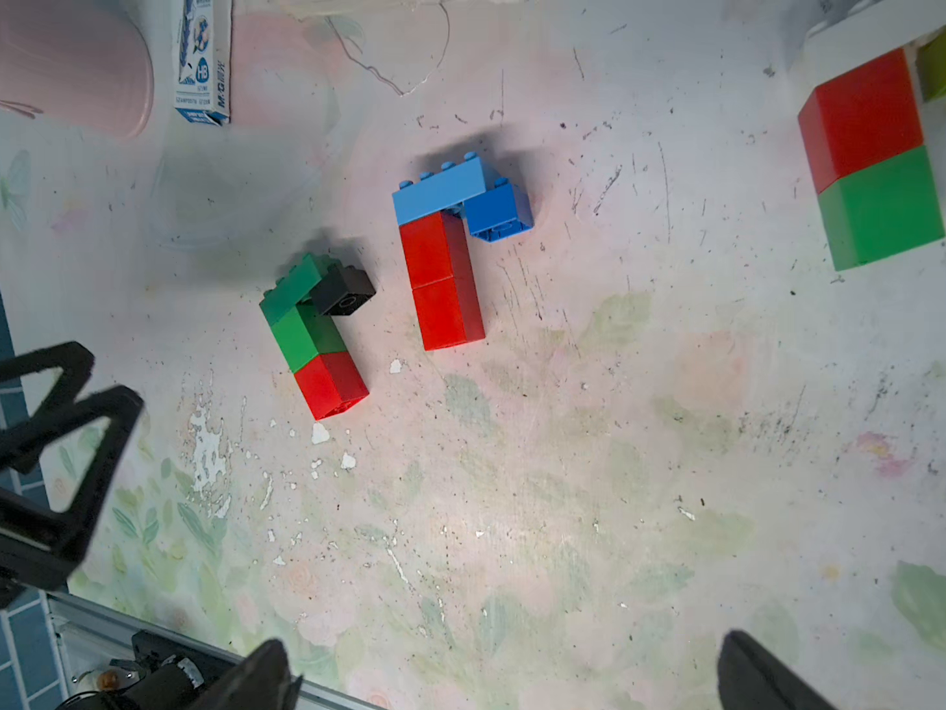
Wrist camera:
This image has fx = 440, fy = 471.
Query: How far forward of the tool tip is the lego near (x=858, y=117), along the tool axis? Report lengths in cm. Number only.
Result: 16.4
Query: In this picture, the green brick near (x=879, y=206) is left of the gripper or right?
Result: right
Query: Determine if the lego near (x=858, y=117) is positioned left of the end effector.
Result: no
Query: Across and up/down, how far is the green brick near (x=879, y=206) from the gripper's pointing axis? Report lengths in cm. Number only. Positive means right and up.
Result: [17.0, 7.4]
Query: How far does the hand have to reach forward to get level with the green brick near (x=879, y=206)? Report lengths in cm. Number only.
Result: 15.0
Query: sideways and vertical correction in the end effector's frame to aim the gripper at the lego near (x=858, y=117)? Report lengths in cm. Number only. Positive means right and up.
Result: [15.8, 10.7]
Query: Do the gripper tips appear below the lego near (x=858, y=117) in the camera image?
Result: yes
